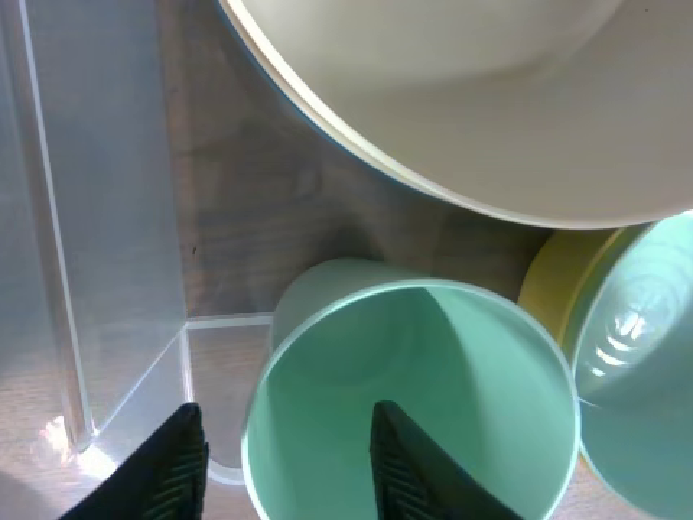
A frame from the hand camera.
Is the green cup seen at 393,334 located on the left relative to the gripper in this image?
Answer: nope
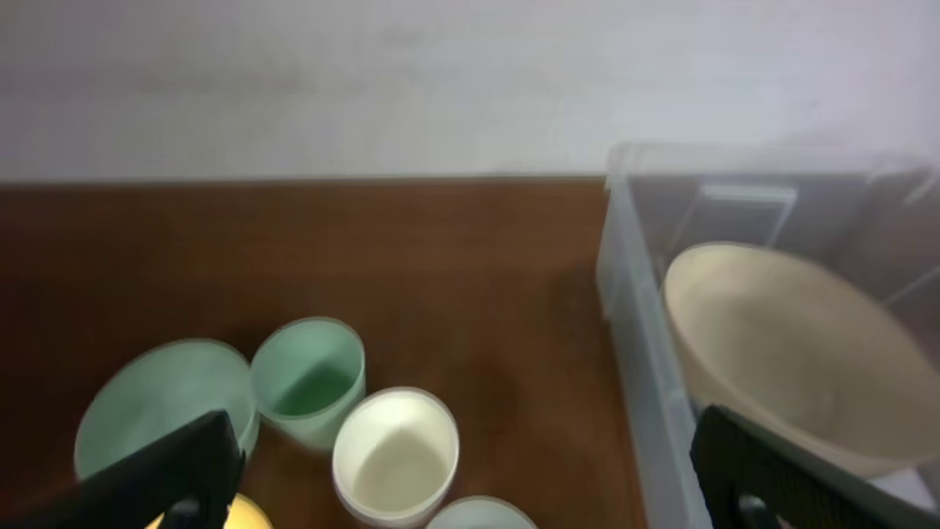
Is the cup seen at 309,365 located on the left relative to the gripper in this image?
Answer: yep
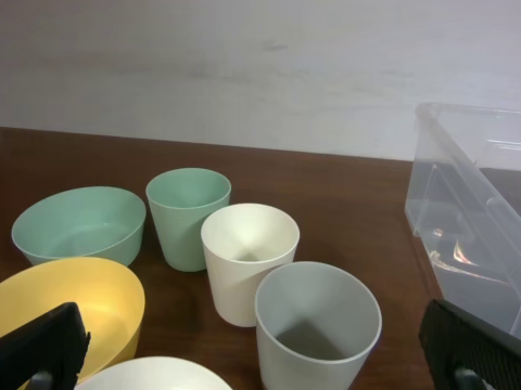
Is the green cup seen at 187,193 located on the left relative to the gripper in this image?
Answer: yep
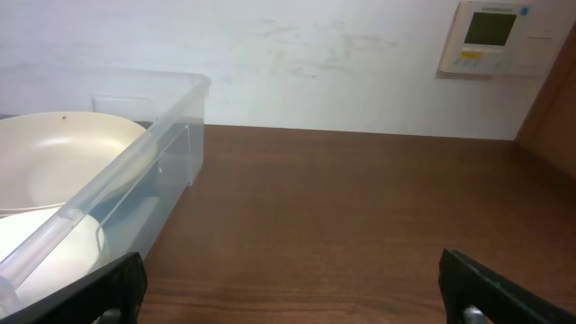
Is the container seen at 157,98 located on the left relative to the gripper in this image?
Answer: yep
